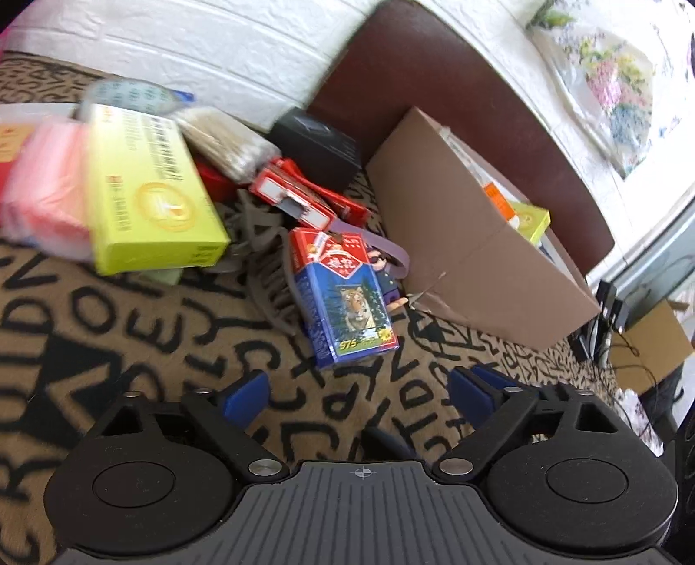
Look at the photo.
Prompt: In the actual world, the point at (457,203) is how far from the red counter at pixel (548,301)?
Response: No red counter in view.

Prompt: From the camera's viewpoint, is the point at (542,204) closer in than the table at pixel (130,348)?
Response: Nope.

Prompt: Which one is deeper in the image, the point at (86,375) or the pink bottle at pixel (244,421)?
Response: No pink bottle visible.

Prompt: Next: the point at (565,123) or the point at (385,66), which is closer to the camera?
Response: The point at (385,66).

Prompt: Which sits closer to the camera, the gray hair clip or the point at (108,370), in this frame?
Response: The point at (108,370).

Prompt: Between the red box at pixel (291,196) and the point at (461,311), which is further from where the shot was taken?
Response: The point at (461,311).

